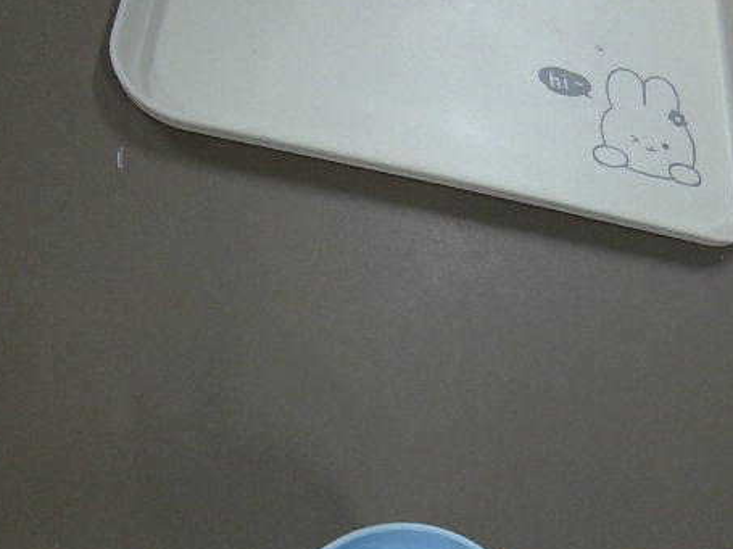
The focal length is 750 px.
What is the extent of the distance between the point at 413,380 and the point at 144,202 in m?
0.126

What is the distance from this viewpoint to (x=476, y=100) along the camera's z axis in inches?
14.03

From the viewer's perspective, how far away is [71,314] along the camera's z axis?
0.275 metres

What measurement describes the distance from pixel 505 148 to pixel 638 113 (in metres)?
0.083

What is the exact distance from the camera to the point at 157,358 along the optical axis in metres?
0.275

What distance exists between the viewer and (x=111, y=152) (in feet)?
1.001

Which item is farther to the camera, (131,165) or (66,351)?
(131,165)

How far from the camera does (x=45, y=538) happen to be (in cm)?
24.4

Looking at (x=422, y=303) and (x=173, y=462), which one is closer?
(x=173, y=462)

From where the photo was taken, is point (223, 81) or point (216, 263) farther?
point (223, 81)

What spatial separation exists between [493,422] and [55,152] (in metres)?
0.200

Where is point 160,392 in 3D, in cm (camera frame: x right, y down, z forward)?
(-7.3, 4.2, 27.1)

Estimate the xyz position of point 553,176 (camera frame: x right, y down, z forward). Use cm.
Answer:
(8.7, -4.6, 34.8)

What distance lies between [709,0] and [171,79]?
30.5 cm

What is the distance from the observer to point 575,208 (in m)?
0.337

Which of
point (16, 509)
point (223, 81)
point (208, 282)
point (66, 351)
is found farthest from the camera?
point (223, 81)

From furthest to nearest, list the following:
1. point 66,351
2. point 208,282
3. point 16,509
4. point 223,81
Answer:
point 223,81 → point 208,282 → point 66,351 → point 16,509

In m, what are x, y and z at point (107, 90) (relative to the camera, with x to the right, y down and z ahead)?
(-0.105, -0.074, 0.316)

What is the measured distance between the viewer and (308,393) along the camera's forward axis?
0.282 m

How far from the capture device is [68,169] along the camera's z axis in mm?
298

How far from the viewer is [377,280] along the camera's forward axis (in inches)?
12.12

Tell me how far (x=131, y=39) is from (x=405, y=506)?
0.220m

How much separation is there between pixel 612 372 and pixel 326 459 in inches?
5.13
